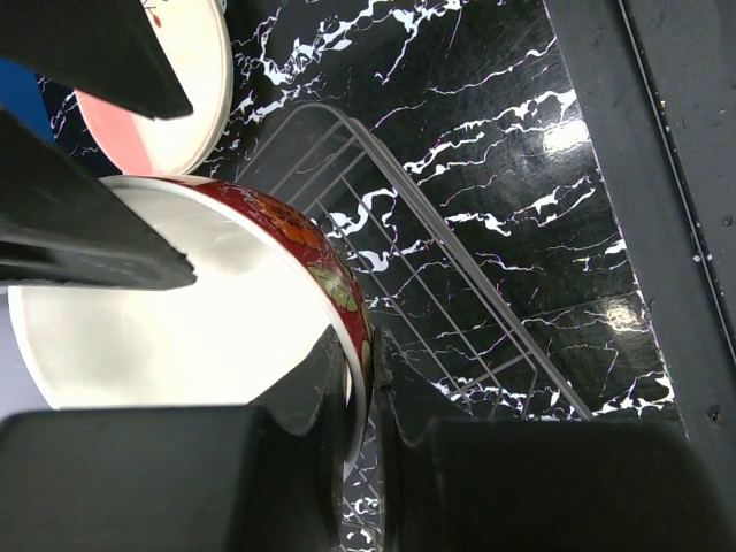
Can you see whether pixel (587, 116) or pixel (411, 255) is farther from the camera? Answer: pixel (411, 255)
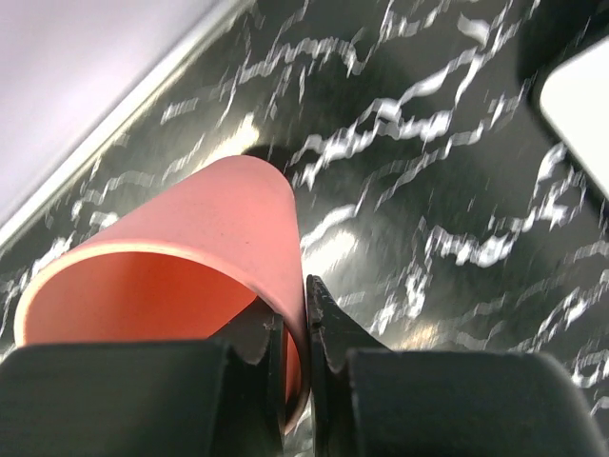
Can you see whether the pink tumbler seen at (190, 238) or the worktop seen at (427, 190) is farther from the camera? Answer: worktop
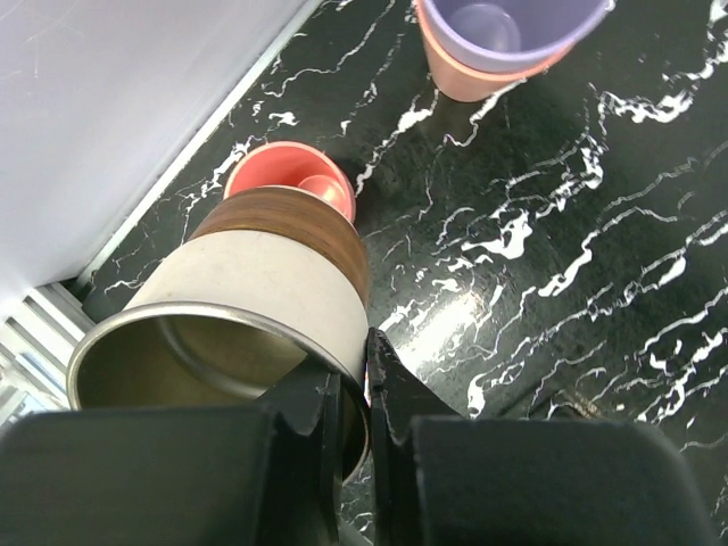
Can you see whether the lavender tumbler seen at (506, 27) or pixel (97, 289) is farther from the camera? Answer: pixel (97, 289)
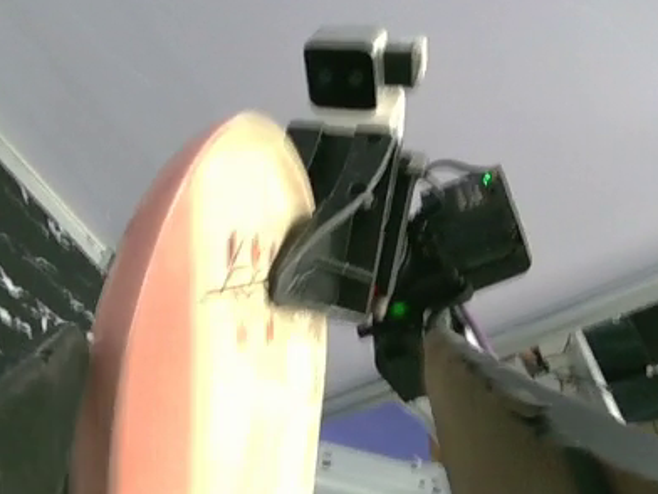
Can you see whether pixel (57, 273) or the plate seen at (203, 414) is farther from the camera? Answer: pixel (57, 273)
